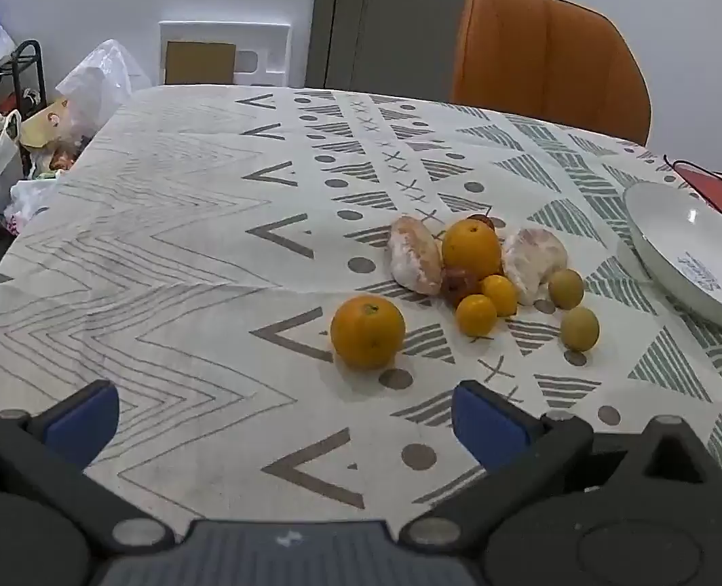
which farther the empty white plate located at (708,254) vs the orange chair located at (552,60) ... The orange chair.
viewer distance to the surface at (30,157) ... 1.420 meters.
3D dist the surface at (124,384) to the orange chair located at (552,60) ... 0.929 meters.
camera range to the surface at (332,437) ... 0.229 meters.
